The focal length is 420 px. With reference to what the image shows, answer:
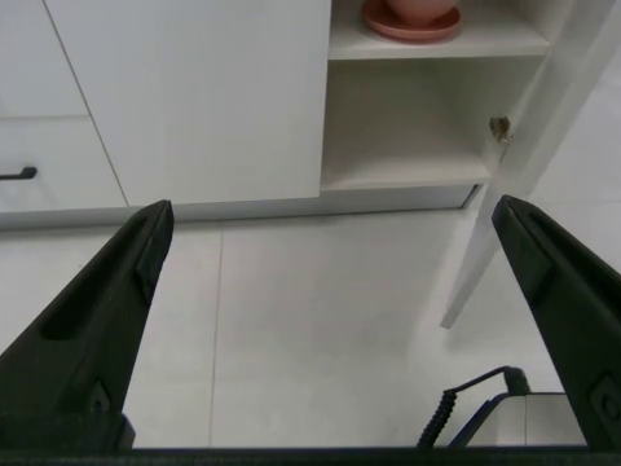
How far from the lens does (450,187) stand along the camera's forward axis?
960 mm

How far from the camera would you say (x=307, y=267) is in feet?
2.92

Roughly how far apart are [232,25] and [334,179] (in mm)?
379

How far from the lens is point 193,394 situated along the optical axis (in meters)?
0.72

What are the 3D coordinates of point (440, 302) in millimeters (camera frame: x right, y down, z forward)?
(259, 138, 843)

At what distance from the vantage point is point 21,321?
0.79 meters

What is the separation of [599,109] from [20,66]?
5.075ft

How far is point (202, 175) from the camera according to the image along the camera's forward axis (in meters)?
0.81

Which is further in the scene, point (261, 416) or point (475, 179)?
point (475, 179)

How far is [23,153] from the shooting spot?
0.75 meters

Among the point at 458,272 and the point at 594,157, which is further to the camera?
the point at 594,157

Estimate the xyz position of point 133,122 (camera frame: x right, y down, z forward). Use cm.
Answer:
(-29.4, -18.5, 71.9)

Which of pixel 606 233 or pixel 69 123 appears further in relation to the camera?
pixel 606 233

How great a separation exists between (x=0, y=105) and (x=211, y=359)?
1.767ft

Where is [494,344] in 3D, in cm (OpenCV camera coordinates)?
(34.3, 20.8, 78.7)

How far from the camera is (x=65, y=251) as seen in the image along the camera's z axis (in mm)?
905

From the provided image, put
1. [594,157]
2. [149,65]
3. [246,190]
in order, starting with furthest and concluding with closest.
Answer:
[594,157]
[246,190]
[149,65]

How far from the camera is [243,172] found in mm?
817

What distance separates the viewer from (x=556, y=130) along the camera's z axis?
71.5 centimetres

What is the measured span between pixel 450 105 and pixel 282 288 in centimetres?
62.4

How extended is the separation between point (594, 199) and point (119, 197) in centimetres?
111.7

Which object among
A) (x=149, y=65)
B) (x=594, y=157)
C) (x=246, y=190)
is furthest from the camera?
(x=594, y=157)

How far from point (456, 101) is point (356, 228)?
40.7 cm
